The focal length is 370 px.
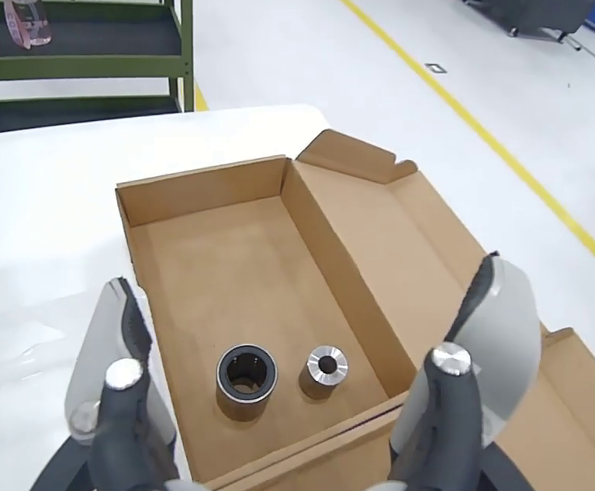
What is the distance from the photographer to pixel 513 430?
333 millimetres

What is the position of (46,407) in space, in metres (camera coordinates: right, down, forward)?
(-0.231, 0.148, 0.325)

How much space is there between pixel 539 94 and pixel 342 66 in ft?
4.236

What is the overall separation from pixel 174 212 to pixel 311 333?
225mm

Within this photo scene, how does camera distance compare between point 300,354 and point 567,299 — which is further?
point 567,299

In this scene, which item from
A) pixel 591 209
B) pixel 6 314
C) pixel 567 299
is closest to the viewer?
pixel 6 314

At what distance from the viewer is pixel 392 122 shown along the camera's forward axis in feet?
5.754

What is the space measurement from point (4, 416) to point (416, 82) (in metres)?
2.206

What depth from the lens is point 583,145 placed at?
78.12 inches

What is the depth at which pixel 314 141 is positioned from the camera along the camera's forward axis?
47.4 cm

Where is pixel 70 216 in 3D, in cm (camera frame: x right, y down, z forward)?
(-28.0, -3.5, 45.4)

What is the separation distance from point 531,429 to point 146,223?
48.3cm

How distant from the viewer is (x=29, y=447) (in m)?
0.304

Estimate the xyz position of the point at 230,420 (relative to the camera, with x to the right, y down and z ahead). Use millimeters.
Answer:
(-66, 165, 340)

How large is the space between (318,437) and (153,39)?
1162 mm

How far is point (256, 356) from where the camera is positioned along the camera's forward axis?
316mm

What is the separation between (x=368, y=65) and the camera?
2.058 meters

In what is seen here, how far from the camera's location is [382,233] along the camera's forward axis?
18.77 inches

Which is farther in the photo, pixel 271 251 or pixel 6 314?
pixel 271 251

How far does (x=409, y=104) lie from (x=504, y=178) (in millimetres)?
600

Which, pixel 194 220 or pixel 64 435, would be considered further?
pixel 194 220

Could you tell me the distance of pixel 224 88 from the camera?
66.65 inches

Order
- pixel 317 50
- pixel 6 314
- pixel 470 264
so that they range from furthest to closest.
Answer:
pixel 317 50 > pixel 470 264 > pixel 6 314
